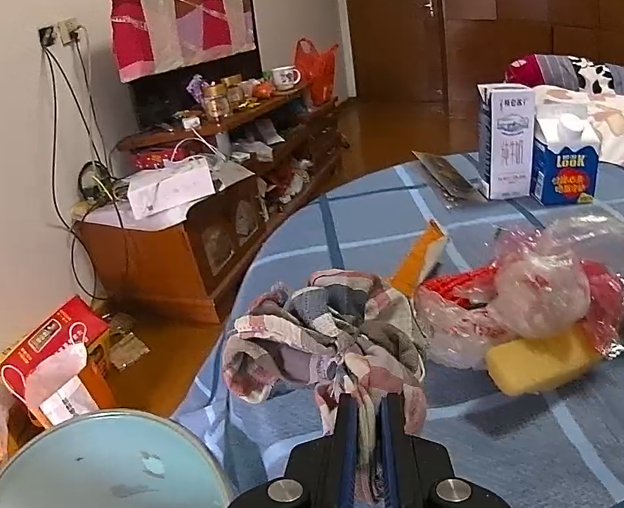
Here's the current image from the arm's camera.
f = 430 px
Say the depth of the spot at column 154, row 295.

Maybe 4.5 feet.

Say the depth of the spot at column 221, row 91.

Maybe 4.5 feet.

Say the depth of the spot at column 600, row 0.

Maybe 7.6 feet.

Say the depth of the spot at column 31, row 316.

Maybe 3.8 feet.

Say the depth of the spot at column 598, row 58.

Maybe 8.4 feet.

Say the depth of the spot at column 190, row 207.

Maybe 3.7 feet.

Give me the depth of the spot at column 451, row 398.

About 0.8 feet from the camera.

